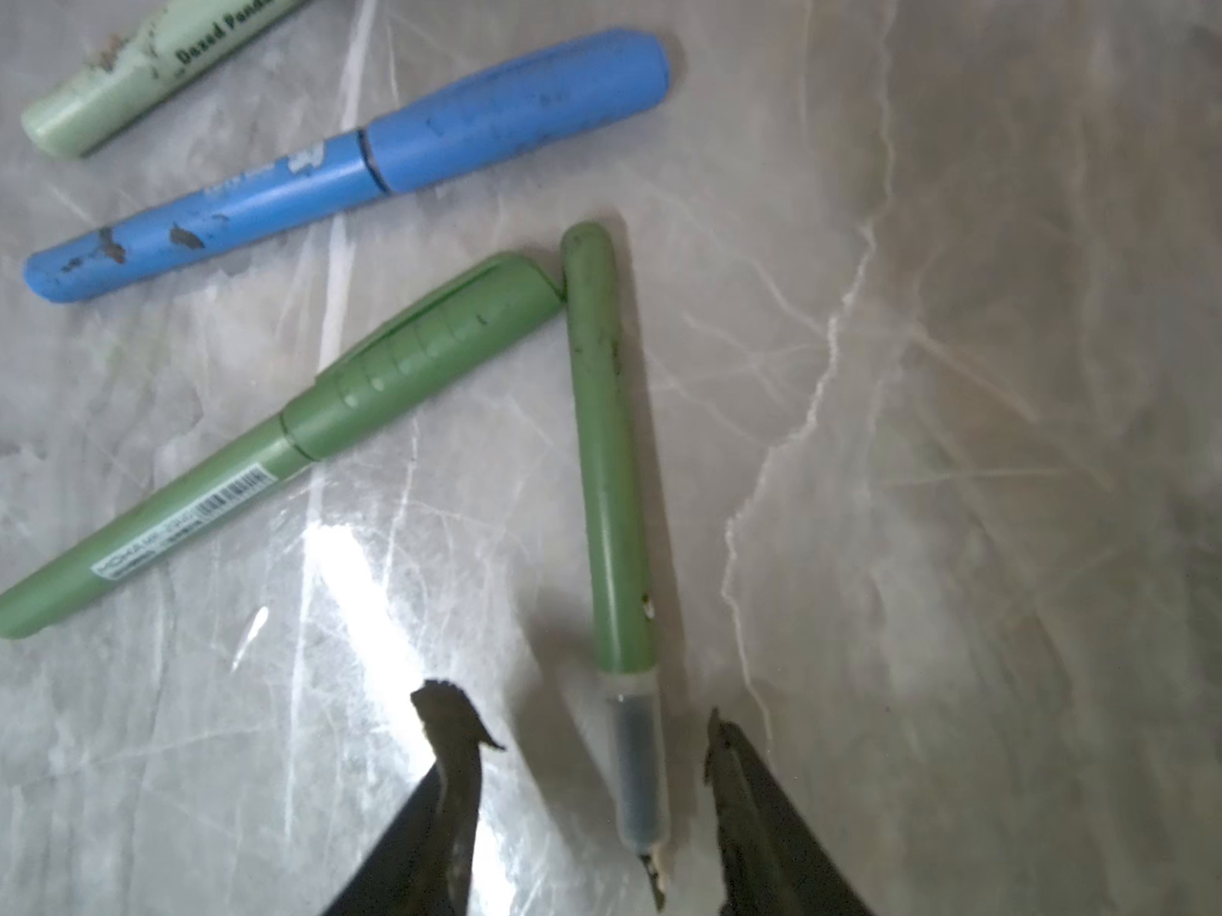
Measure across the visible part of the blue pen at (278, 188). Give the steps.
True size ≈ 13.8 cm
Edge pixels: (24, 277), (665, 55)
Size in pixels = √((665 - 24)² + (277 - 55)²) = 678 px
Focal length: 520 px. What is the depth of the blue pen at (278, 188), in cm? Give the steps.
Depth = focal length · true size / size in pixels = 520 · 13.8 / 678 = 10.6 cm
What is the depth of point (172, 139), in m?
0.12
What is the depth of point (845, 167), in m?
0.10
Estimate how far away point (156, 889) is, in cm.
11.5
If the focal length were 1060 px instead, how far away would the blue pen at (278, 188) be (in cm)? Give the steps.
Depth = focal length · true size / size in pixels = 1060 · 13.8 / 678 = 21.6 cm
